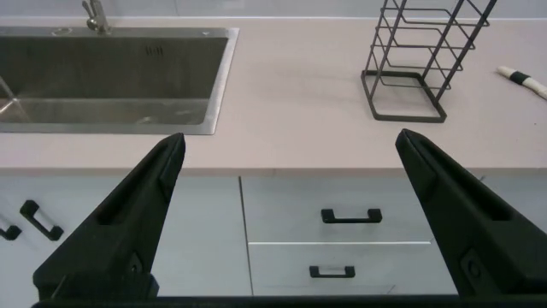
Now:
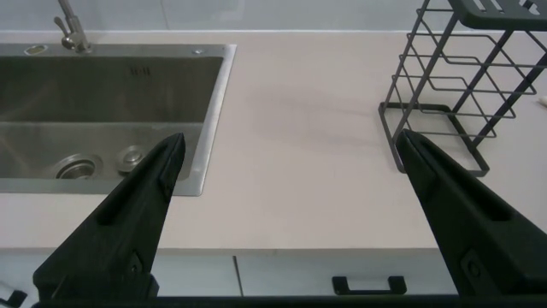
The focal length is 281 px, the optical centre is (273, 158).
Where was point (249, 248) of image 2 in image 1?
[253, 167]
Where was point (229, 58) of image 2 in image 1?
[233, 38]
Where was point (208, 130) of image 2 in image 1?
[217, 90]
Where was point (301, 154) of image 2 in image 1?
[294, 107]
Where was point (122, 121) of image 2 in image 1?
[136, 98]
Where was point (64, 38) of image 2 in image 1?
[89, 20]
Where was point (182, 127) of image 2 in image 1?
[190, 102]
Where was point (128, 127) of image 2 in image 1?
[142, 102]
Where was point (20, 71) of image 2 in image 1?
[49, 51]
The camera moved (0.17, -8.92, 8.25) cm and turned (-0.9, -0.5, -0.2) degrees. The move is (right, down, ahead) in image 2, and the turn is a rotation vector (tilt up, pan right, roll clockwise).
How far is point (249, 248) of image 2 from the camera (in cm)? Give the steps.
Match in image 1: (253, 167)
Lens distortion: small
Without the rotation = (253, 167) rotated by (0.9, 0.5, 0.2) degrees = (255, 163)
Parallax in y = 163 - 248 = -85 px
Pixels from centre = 163 - 158 = 5 px
Depth = (focal length * move down - pixels from centre * move ahead) / parallax = (281 * (-8.92) - 5 * 8.25) / (-85) = (-2506.52 - 41.25) / (-85) = -2547.77 / (-85) = 30.0 cm
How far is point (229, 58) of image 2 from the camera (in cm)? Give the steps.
Match in image 1: (233, 38)
Lens distortion: small
Without the rotation = (233, 38) rotated by (0.9, 0.5, 0.2) degrees = (236, 33)
Parallax in y = 33 - 58 = -25 px
Pixels from centre = 33 - 158 = -125 px
Depth = (focal length * move down - pixels from centre * move ahead) / parallax = (281 * (-8.92) - (-125) * 8.25) / (-25) = (-2506.52 - (-1031.25)) / (-25) = -1475.27 / (-25) = 59.0 cm
